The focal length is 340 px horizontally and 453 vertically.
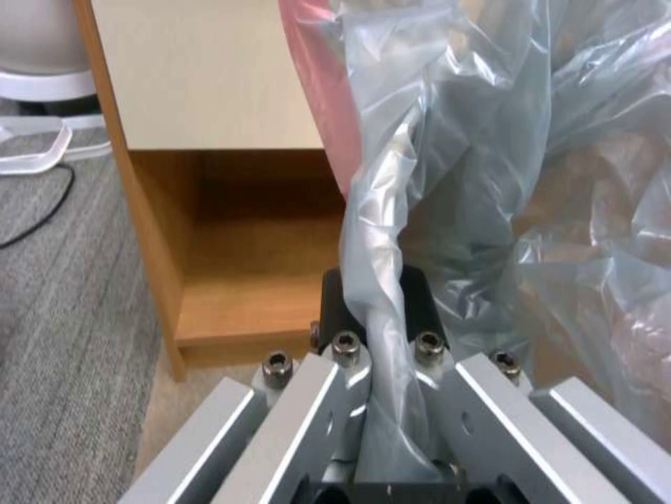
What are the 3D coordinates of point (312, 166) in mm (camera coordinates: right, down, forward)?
(-47, -130, 689)

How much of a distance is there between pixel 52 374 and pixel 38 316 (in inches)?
3.99

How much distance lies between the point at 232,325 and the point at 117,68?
0.872ft

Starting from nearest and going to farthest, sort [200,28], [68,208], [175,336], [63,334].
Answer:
[200,28] → [175,336] → [63,334] → [68,208]

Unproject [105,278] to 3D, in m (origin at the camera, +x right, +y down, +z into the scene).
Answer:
(-0.395, 0.033, 0.580)

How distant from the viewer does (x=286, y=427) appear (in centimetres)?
7.3

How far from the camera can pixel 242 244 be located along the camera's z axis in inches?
21.84

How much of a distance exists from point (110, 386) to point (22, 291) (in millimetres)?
230

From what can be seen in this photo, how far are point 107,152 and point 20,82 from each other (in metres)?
0.220

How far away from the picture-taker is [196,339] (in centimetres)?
44.4

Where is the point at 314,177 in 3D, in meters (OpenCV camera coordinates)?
(-0.045, -0.114, 0.695)

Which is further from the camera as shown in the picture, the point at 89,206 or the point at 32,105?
the point at 32,105

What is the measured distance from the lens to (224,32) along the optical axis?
27.0cm

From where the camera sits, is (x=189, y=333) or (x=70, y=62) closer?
(x=189, y=333)

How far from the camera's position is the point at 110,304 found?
21.64 inches

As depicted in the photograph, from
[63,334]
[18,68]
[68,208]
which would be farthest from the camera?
[18,68]

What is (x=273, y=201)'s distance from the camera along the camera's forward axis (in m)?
0.632

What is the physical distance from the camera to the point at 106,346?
504mm

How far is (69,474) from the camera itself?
1.312ft

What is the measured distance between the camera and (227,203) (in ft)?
2.021

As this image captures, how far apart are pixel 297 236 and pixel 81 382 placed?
0.344 meters

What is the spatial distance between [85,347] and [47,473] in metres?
0.138
